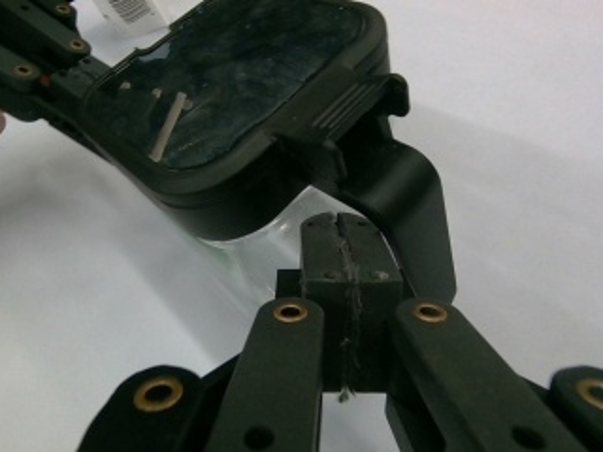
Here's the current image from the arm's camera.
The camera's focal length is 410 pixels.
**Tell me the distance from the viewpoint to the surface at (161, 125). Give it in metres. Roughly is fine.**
0.10

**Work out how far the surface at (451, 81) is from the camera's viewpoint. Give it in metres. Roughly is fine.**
0.21

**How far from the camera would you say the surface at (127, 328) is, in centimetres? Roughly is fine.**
17

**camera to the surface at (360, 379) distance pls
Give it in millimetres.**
78

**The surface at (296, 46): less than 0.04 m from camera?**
no

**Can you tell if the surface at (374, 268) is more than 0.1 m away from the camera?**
no

